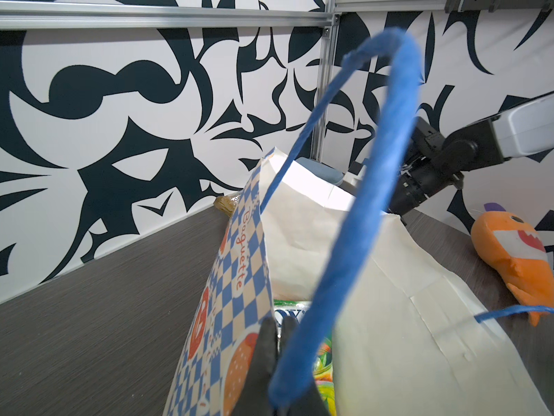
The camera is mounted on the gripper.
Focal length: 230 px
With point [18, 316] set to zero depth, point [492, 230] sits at 6.9 cm.
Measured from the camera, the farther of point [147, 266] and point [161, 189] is point [161, 189].
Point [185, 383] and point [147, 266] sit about 41.1 cm from each other.
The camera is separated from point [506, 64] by 46.6 cm.
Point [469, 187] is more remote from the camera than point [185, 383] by 45.3 cm.
